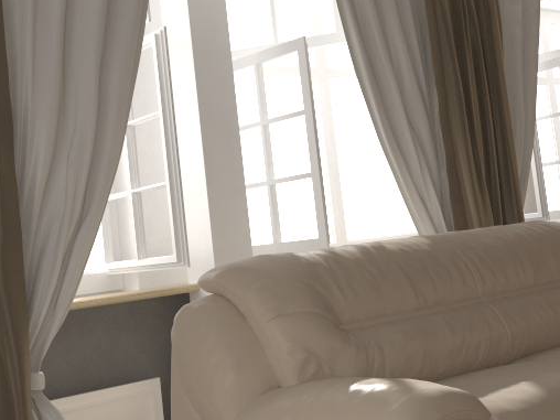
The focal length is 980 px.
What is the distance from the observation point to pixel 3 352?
9.87ft

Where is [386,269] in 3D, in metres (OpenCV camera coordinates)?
(0.34, 0.19, 3.11)

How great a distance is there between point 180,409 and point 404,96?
6.54ft

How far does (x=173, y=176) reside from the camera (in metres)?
3.69

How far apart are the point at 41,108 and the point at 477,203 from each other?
202 cm

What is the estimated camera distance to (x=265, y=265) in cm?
294

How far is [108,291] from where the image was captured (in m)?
4.24

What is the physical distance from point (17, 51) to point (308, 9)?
7.48ft

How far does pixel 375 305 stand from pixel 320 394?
22.8 inches

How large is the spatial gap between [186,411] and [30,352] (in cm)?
62

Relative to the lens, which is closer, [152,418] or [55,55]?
[55,55]

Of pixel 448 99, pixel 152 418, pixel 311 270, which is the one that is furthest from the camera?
pixel 448 99

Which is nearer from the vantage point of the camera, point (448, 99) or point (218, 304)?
point (218, 304)

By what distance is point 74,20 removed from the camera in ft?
10.9

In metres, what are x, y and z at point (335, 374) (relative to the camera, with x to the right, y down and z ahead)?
(0.16, 0.46, 2.76)

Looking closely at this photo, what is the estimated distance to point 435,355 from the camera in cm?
299

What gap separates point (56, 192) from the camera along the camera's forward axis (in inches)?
128

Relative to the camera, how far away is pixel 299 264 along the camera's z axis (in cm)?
297

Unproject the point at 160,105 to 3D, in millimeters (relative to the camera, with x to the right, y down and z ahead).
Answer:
(-451, -396, 3698)

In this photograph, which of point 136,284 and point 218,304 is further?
point 136,284

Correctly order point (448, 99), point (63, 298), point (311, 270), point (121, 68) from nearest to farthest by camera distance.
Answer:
point (311, 270) < point (63, 298) < point (121, 68) < point (448, 99)

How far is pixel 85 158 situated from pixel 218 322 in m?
0.79

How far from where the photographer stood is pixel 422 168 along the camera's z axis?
4.32m
